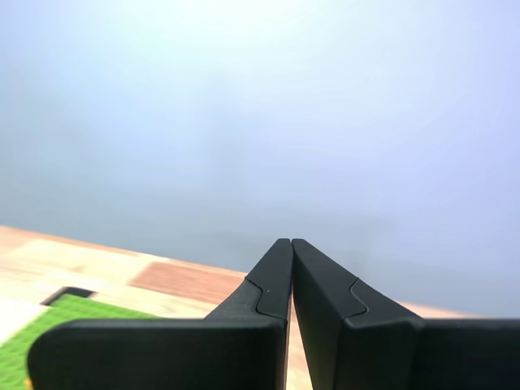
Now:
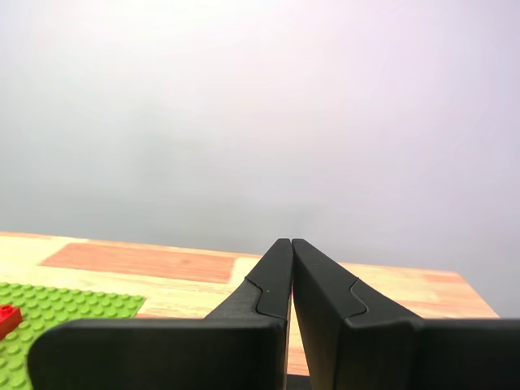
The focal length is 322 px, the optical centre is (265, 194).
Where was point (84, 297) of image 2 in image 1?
hidden
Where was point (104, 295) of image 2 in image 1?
hidden
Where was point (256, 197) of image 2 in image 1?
[324, 206]
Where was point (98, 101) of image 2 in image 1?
[176, 108]
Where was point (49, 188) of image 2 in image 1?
[132, 187]
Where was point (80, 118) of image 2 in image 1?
[160, 124]
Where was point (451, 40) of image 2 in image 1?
out of view
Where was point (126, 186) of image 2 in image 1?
[199, 189]
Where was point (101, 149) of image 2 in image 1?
[177, 154]
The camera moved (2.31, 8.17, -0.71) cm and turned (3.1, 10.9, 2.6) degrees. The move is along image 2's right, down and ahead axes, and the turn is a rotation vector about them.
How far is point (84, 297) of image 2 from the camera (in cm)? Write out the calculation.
In image 1: hidden, so can't triangulate
Depth ≈ 40.3 cm
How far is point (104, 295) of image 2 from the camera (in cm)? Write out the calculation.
In image 1: hidden, so can't triangulate
Depth ≈ 40.7 cm
